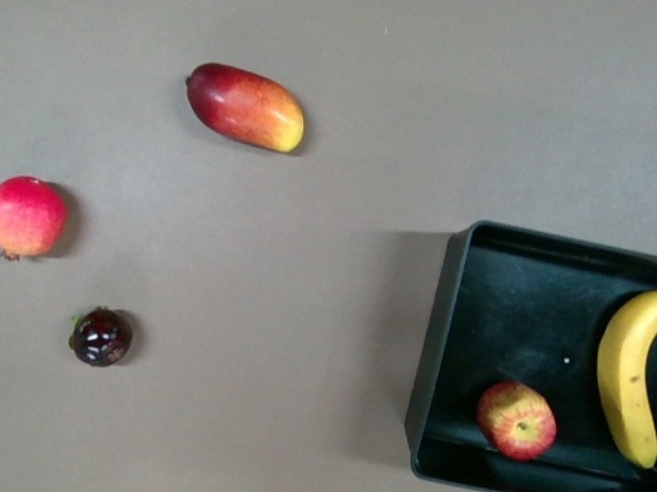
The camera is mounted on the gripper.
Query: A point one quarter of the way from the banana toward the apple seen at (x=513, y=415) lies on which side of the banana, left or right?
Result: Left
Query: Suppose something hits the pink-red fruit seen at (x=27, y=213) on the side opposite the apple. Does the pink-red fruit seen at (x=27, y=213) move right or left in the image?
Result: Right
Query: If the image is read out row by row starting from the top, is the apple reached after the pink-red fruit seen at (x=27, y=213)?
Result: Yes
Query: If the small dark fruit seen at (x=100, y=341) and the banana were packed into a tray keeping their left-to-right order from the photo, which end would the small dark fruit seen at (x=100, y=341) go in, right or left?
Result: Left
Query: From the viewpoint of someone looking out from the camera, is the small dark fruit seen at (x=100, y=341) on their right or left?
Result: Left
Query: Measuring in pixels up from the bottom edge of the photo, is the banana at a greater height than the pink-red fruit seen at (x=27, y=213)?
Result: No
